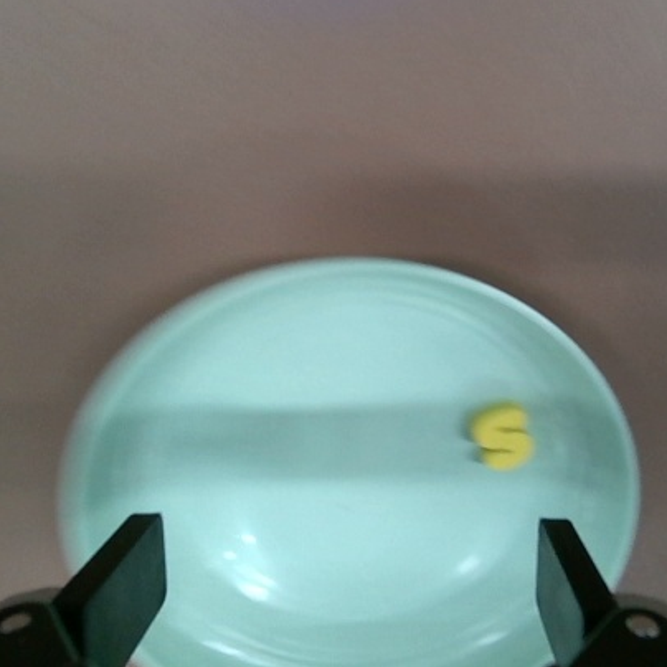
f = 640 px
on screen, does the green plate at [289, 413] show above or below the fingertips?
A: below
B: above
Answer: B
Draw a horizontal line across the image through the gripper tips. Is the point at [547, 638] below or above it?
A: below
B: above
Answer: A
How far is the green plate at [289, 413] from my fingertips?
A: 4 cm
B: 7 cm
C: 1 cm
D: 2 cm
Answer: B
